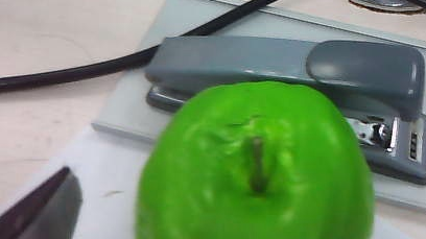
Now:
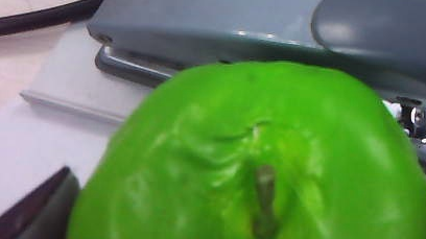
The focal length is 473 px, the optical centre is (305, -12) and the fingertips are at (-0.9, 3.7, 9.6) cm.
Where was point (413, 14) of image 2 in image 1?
[375, 56]
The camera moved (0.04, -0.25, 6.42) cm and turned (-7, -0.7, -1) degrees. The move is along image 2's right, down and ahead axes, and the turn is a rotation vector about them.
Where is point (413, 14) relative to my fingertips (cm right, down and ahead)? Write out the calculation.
Match in image 1: (375, 56)
Lens distortion: small
Without the rotation = (375, 56) rotated by (7, 0.7, 1) degrees = (379, -1)
Shift in x = 379 - 413 = -34 px
Pixels from centre = 379 - 305 = 74 px
Depth = (focal length · move right - pixels from centre · move ahead) / shift = (473 · 0.04 - 74 · 6.42) / (-34) = (18.92 - 475.08) / (-34) = -456.16 / (-34) = 13.4 cm
Right of the camera = (x - centre x) · depth / focal length = (413 - 305) · 13.4 / 473 = 3.1 cm
Down from the camera = (y - centre y) · depth / focal length = (14 - (-12)) · 13.4 / 473 = 0.7 cm
From the fingertips = (right, down, depth) - fingertips = (3.1, 0.7, 13.4) - (-0.9, 3.7, 9.6) = (4.0, -3.0, 3.8) cm
Would the fingertips close on that exact spot? no
